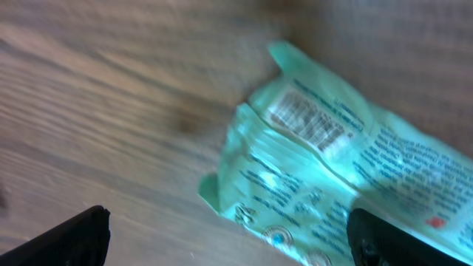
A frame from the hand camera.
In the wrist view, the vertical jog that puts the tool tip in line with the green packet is 1.6 centimeters up.
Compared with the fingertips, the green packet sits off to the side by 4.2 centimeters right.
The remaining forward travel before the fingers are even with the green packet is 2.3 centimeters.
